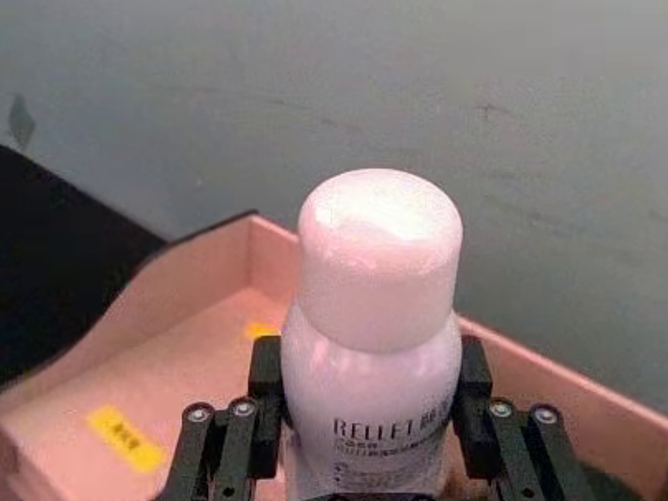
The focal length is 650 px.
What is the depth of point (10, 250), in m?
0.621
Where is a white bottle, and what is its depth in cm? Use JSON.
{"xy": [371, 344], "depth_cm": 12.8}
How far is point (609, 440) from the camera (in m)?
0.293
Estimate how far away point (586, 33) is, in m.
0.349
